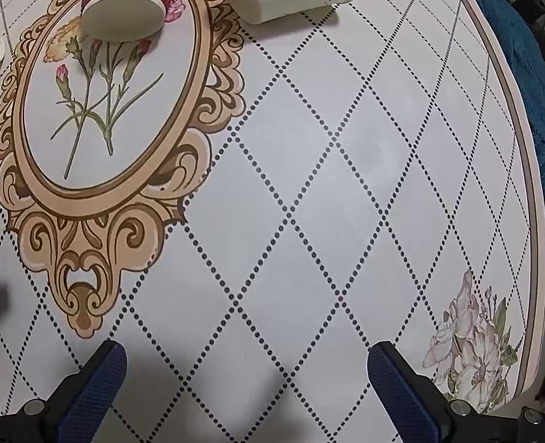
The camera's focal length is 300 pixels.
- farthest of the point at 370,31 and the point at 66,157: the point at 370,31
- range to the point at 294,119: 20 cm
- the point at 494,287 camera distance: 22 cm
- nearer to lens (the point at 251,388 / the point at 362,105): the point at 251,388
- distance from camera to the point at 180,411: 16 cm
